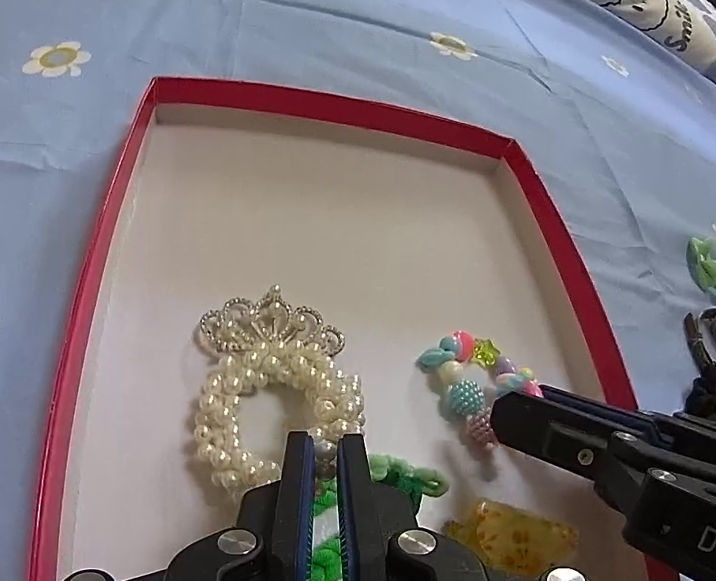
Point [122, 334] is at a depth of 160 mm.
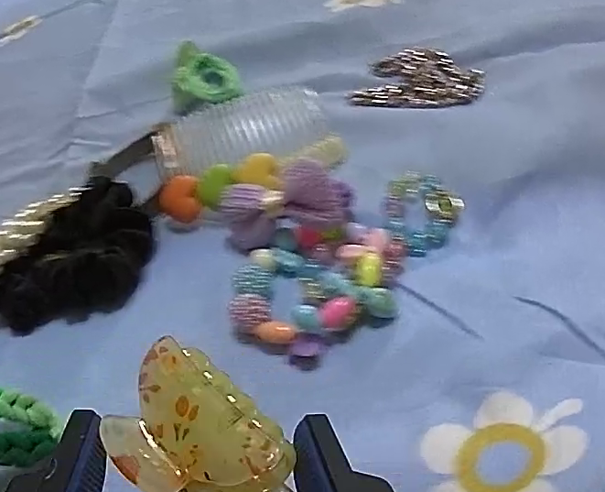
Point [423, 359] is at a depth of 171 mm.
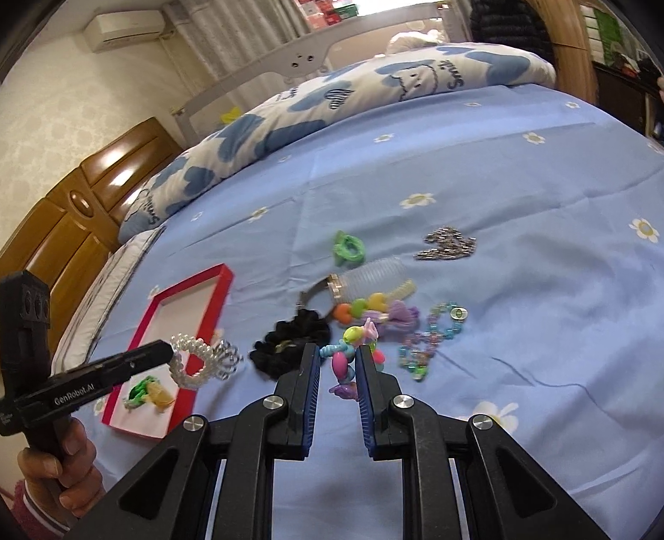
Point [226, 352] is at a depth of 223 mm.
